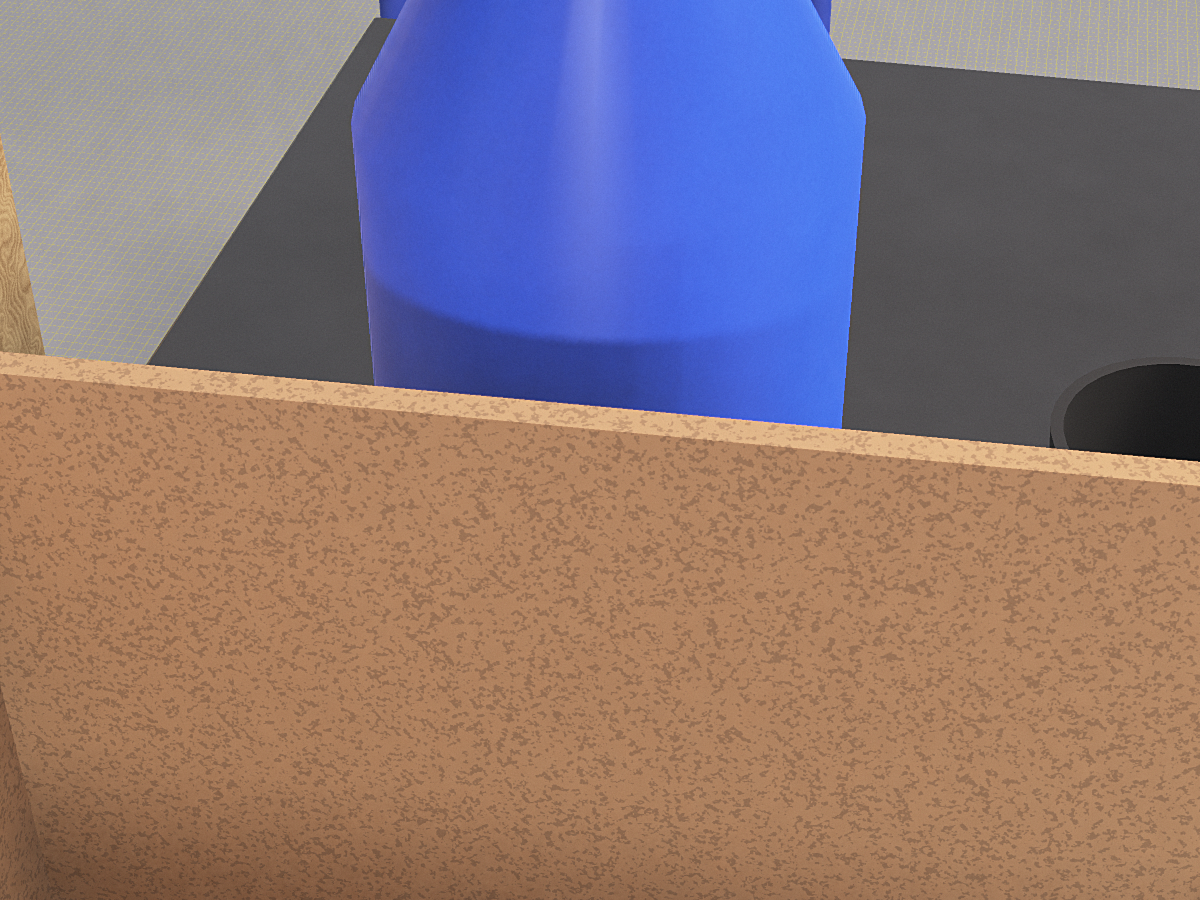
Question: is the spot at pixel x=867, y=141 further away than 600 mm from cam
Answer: Yes

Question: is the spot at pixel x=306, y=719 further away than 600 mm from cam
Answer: No

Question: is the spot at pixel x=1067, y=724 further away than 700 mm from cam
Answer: No

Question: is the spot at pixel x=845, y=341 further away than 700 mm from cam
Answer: No

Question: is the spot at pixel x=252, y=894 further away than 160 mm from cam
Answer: Yes

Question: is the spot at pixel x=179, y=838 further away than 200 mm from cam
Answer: Yes

